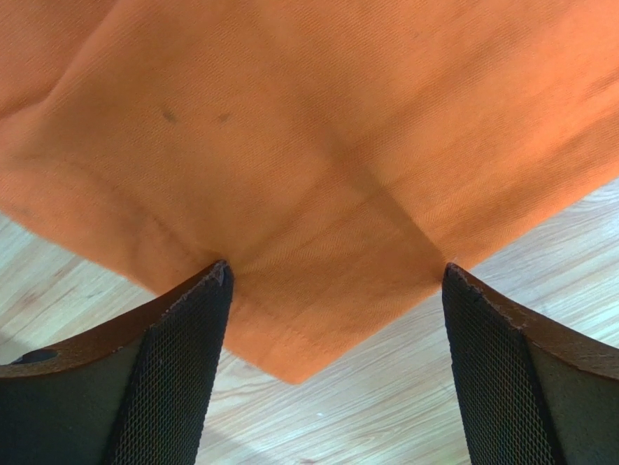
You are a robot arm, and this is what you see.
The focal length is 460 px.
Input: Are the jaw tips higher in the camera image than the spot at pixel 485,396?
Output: Yes.
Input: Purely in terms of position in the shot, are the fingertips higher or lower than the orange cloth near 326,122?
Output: Lower.
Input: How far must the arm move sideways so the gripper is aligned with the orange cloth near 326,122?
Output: Left: 0.1 in.
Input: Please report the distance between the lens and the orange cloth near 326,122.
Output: 5.0 in.
